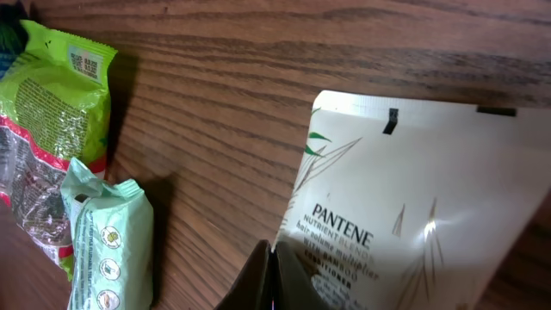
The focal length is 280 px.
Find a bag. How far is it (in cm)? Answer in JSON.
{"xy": [54, 89], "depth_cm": 17.5}
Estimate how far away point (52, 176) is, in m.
0.187
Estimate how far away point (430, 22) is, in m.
0.091
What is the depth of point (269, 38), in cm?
12.4
